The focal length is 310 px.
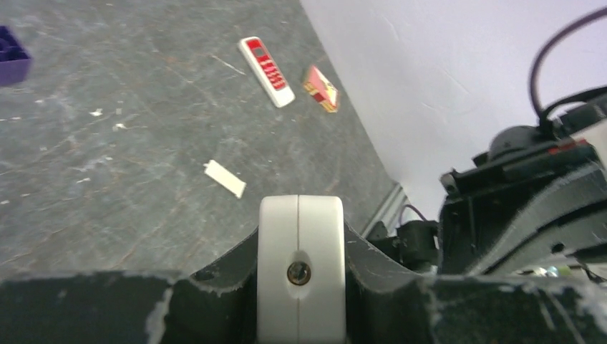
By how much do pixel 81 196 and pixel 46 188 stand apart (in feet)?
0.09

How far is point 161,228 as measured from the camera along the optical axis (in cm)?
33.7

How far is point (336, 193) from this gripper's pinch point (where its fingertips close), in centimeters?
47.2

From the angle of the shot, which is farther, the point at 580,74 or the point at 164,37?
the point at 580,74

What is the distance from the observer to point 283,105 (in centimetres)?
57.0

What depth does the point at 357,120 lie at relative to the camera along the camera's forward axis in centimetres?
80.9

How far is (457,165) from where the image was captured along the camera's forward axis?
779 mm

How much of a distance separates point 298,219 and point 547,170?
20.8 cm

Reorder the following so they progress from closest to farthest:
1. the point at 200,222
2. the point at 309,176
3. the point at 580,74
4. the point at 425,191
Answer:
the point at 200,222 → the point at 309,176 → the point at 580,74 → the point at 425,191

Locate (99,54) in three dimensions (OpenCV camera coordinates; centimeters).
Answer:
(-23.9, -13.5, 34.9)

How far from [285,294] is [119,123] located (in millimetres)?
353

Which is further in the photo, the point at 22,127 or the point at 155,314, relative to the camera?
the point at 22,127

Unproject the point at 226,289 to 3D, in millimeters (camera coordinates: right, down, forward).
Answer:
(-18, 25, 66)

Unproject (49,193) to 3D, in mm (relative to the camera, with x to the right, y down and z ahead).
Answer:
(-231, 19, 273)

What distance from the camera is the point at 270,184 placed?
48.9 cm

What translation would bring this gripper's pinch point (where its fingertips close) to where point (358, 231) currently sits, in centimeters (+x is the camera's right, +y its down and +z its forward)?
(1.9, 0.1, -4.4)

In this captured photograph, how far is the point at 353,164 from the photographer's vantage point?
2.336ft

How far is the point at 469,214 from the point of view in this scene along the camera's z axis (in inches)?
8.77

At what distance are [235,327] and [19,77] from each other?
339 millimetres

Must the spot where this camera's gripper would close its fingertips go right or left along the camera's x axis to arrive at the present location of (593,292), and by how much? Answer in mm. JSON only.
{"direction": "right", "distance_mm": 33}

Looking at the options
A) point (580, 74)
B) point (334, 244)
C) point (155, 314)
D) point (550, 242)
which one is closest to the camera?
point (155, 314)

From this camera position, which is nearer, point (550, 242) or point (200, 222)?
point (550, 242)

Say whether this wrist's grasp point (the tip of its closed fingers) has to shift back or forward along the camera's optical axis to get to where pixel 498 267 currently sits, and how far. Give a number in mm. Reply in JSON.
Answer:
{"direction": "forward", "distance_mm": 43}

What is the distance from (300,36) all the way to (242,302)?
28.85 inches

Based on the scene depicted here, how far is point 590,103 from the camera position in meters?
0.25

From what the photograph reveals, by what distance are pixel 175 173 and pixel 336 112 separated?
0.45m

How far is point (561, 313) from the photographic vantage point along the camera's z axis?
0.03 meters
